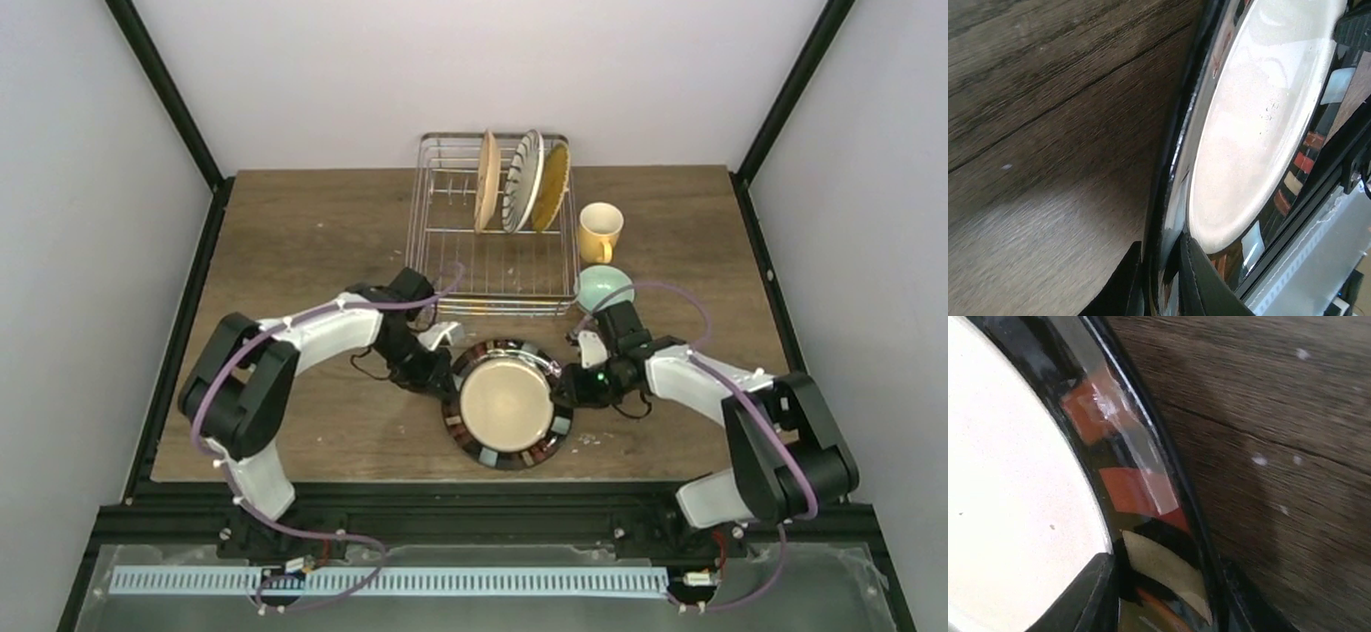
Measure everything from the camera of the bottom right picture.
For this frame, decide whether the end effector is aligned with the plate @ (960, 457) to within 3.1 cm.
No

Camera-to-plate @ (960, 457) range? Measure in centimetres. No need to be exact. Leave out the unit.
12

